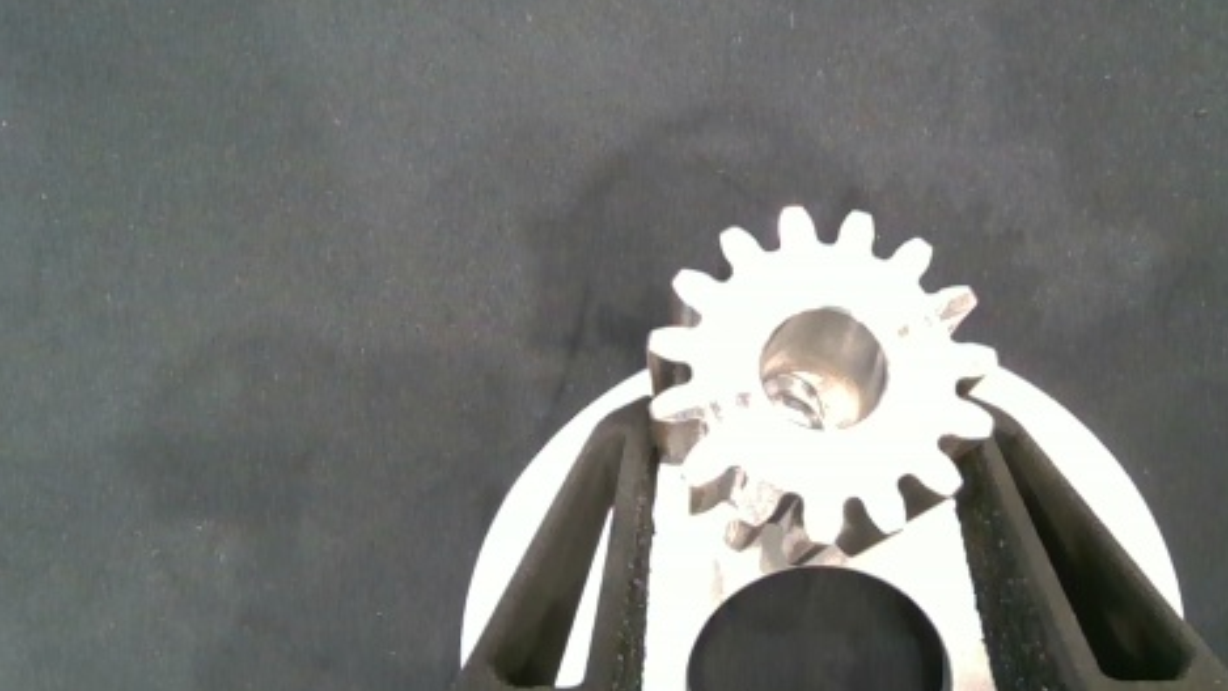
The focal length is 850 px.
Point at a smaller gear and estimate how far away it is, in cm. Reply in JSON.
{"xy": [810, 367], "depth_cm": 11.2}
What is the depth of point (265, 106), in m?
0.150
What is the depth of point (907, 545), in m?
0.156
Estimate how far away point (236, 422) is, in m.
0.163
